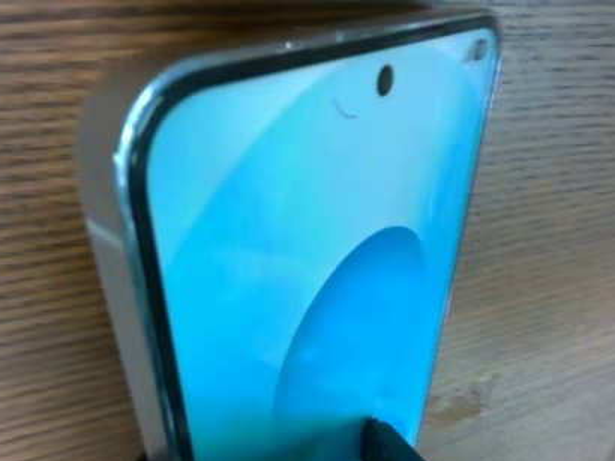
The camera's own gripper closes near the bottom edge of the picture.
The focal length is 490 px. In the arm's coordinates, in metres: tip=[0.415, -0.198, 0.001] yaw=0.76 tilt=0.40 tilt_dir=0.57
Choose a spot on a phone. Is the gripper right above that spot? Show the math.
Phone: pixel (279, 152)
Going straight down, the gripper lands at: (284, 444)
Error right in the picture ≈ -0.003 m
Error up in the picture ≈ 0.059 m
Picture right, in the arm's axes = (cos(yaw), sin(yaw)) = (cos(0.76), sin(0.76)) = (0.725, 0.689)
Picture up, in the arm's axes = (-sin(yaw), cos(yaw)) = (-0.689, 0.725)
Move = error right × picture right + error up × picture up = -0.003 × (0.725, 0.689) + 0.059 × (-0.689, 0.725) = (-0.043, 0.041) m
Target = tip + move = (0.415, -0.198) + (-0.043, 0.041) = (0.372, -0.157) m
Length of the move = √((-0.043)² + 0.041²) = 0.059 m
Lined up (within 0.02 m)? 0.059 ≥ 0.02, so no
